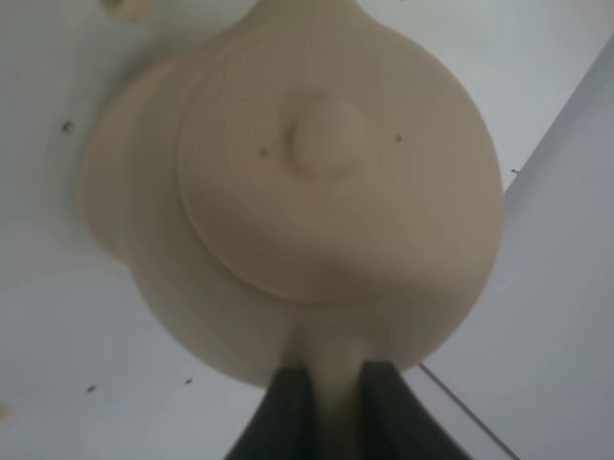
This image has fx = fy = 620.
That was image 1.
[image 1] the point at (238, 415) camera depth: 41 centimetres
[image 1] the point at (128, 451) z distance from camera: 36 centimetres
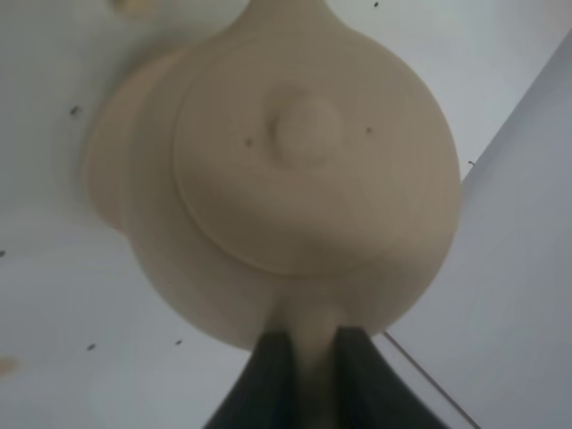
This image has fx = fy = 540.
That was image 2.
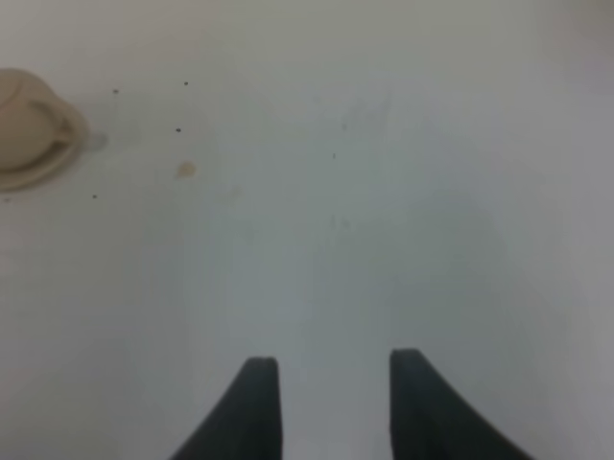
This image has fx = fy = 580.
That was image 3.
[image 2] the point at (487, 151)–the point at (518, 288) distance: 11 centimetres
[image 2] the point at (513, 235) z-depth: 45 centimetres
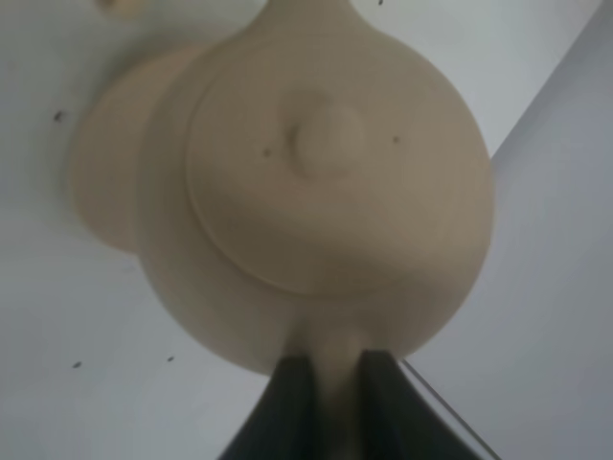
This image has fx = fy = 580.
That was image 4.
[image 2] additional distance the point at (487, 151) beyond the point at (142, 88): 23 centimetres
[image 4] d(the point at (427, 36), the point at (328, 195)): 23 centimetres
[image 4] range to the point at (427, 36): 33 centimetres
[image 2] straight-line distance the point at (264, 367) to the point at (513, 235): 40 centimetres
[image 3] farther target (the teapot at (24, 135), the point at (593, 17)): the point at (593, 17)
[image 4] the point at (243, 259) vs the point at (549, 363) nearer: the point at (243, 259)
